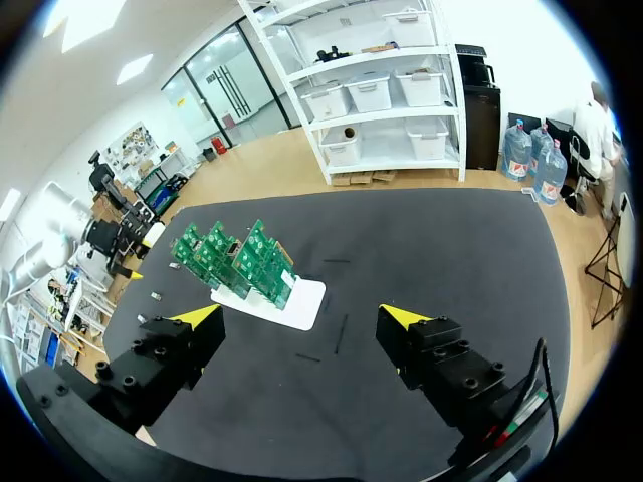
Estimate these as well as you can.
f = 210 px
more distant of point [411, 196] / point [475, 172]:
point [475, 172]
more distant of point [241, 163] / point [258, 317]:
point [241, 163]
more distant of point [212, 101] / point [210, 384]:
point [212, 101]
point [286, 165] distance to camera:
7.9 feet
